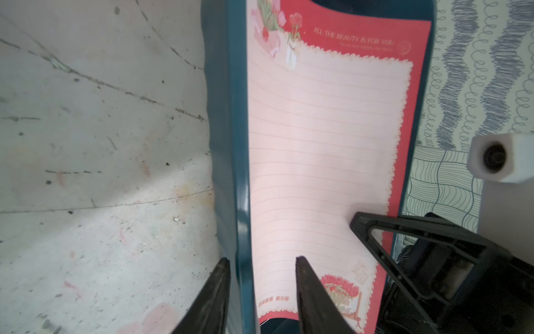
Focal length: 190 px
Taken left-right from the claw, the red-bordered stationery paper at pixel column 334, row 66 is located 5.3 cm right.
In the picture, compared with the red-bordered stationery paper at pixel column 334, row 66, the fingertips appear lower.
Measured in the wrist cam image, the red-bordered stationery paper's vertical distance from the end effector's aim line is 8.5 cm up.
